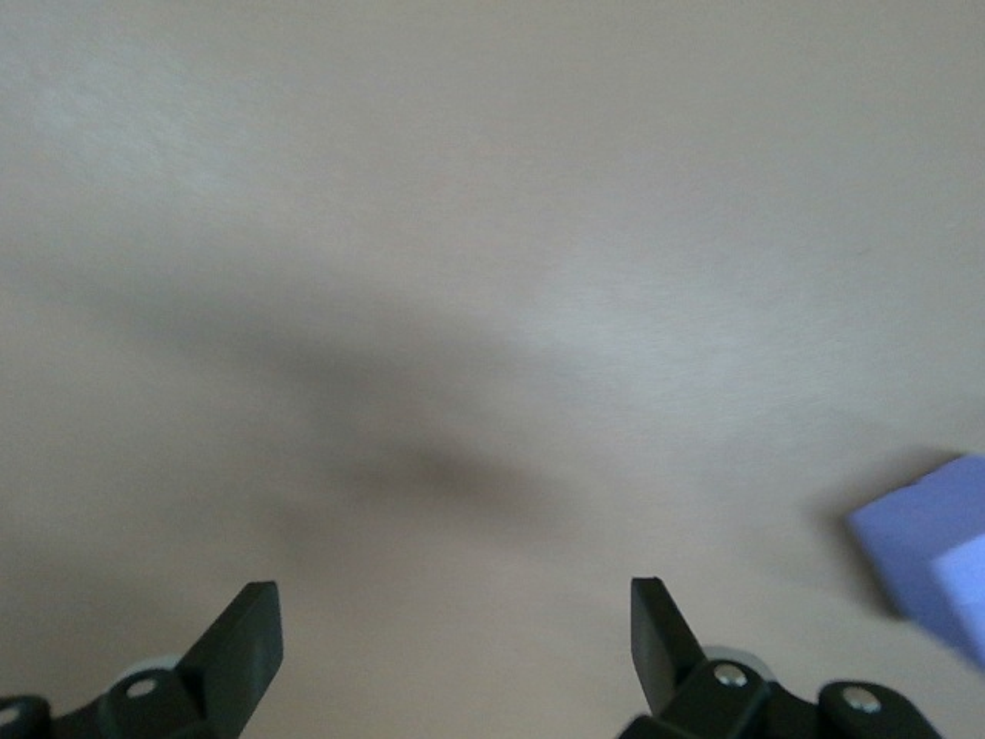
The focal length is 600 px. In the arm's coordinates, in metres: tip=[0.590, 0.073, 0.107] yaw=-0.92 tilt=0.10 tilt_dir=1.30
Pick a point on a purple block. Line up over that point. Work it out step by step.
Purple block: pixel (930, 555)
Where the gripper would land: (485, 494)
Gap right in the image: about 0.172 m
Gap up in the image: about -0.014 m
Image right, in the arm's axes = (cos(yaw), sin(yaw)) = (cos(-0.92), sin(-0.92)) = (0.606, -0.796)
Image up, in the arm's axes = (-sin(yaw), cos(yaw)) = (0.796, 0.606)
Move = gap right * image right + gap up * image up = 0.172 * (0.606, -0.796) + (-0.014) * (0.796, 0.606) = (0.093, -0.145) m
Target = tip + move = (0.590, 0.073) + (0.093, -0.145) = (0.683, -0.072) m
Distance to move = sqrt(0.093^2 + (-0.145)^2) = 0.172 m
Lined up to begin with (within 0.02 m)? 0.172 >= 0.02, so no
